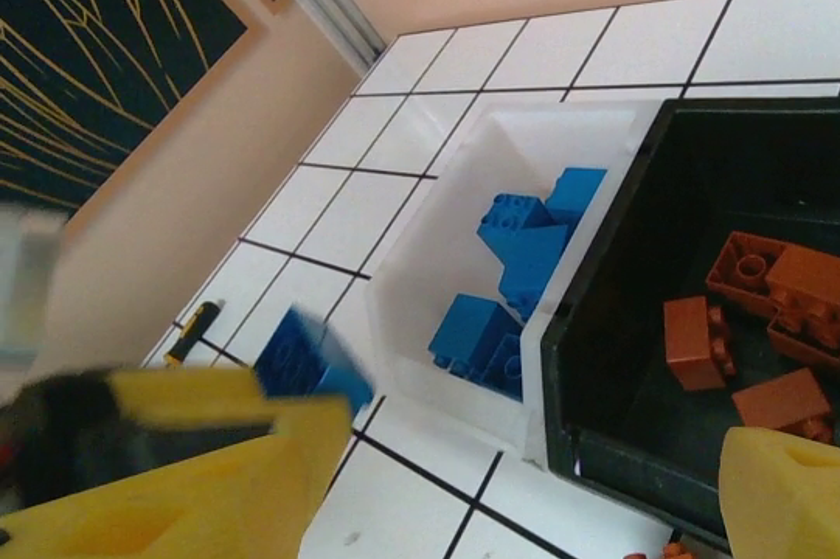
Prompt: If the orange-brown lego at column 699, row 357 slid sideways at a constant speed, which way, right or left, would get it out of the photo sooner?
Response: right

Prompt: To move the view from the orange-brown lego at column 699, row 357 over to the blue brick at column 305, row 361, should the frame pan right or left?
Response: left

